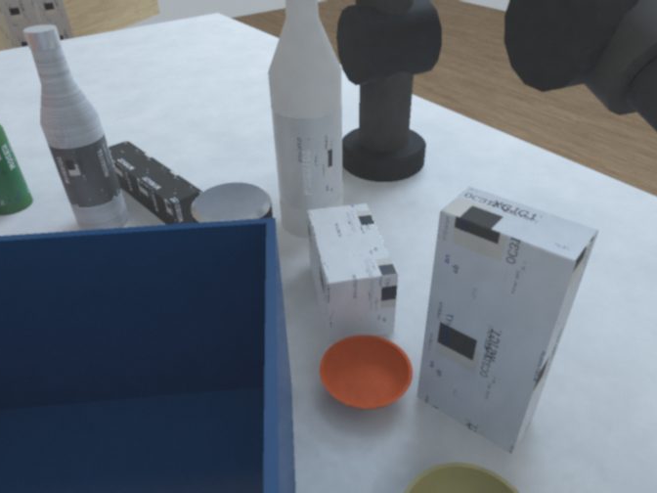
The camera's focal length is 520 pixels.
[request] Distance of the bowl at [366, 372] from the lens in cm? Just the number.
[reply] 45.4
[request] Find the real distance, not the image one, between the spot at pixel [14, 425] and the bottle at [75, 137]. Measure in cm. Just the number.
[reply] 29.7
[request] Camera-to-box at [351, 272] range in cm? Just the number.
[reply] 45.4
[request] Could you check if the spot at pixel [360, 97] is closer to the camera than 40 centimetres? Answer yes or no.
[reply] No
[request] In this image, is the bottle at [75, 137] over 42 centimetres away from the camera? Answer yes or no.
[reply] Yes
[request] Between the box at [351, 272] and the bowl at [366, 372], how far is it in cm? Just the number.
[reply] 8.7
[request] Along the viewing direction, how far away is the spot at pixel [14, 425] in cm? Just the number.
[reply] 42.0
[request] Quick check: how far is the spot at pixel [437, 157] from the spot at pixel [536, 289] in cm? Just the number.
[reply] 49.6
